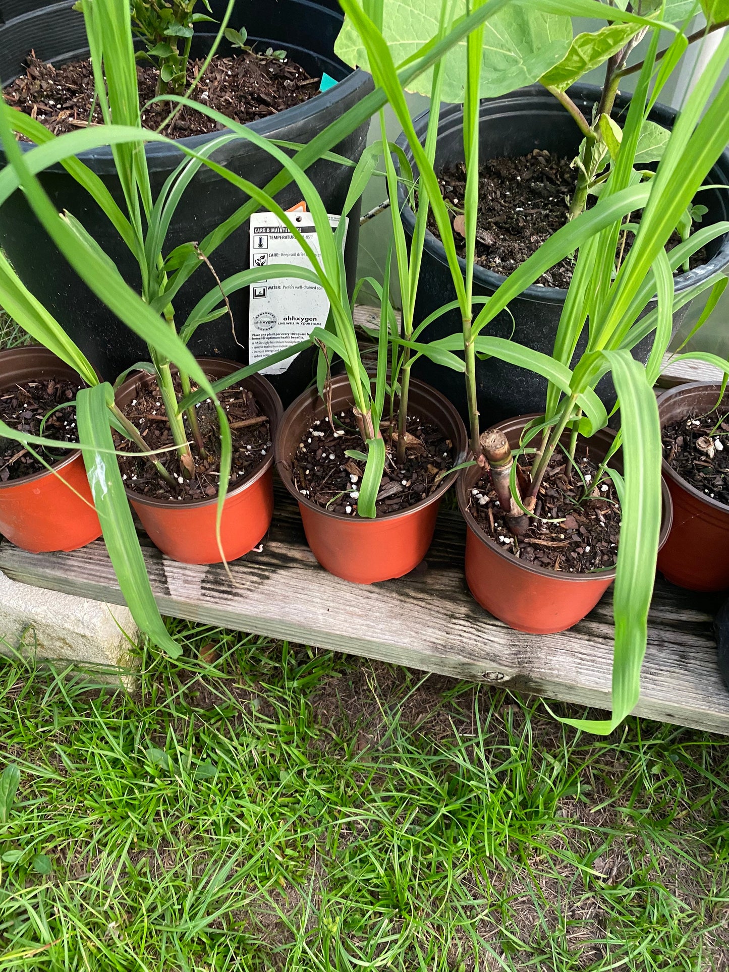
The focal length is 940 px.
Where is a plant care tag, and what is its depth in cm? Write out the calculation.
Pixel: (283, 293)
Endpoints: (275, 373), (296, 212)
Size in the image = sqrt((296 - 275)^2 + (373 - 212)^2) = 162 px
True size: about 15.2 cm
Distance from the camera = focal length * true size / size in the image = 940 * 15.2 / 162 = 88.2 cm
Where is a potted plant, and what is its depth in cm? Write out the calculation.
Pixel: (366, 434)
Endpoints: (366, 581), (443, 21)
Size in the image = sqrt((443 - 366)^2 + (581 - 21)^2) = 565 px
True size: about 47.8 cm
Distance from the camera = focal length * true size / size in the image = 940 * 47.8 / 565 = 79.5 cm
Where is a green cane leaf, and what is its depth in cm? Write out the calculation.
Pixel: (119, 514)
Endpoints: (83, 390), (169, 656)
Size in the image = sqrt((169 - 83)^2 + (656 - 390)^2) = 280 px
True size: about 19.0 cm
Distance from the camera = focal length * true size / size in the image = 940 * 19.0 / 280 = 63.8 cm
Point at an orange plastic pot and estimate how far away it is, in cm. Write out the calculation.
Pixel: (523, 578)
Endpoints: (521, 629), (568, 435)
Size in the image = sqrt((568 - 521)^2 + (629 - 435)^2) = 200 px
True size: about 16.1 cm
Distance from the camera = focal length * true size / size in the image = 940 * 16.1 / 200 = 75.7 cm
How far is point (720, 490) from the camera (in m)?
0.77
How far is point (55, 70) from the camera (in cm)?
90.3
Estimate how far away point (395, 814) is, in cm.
85.1
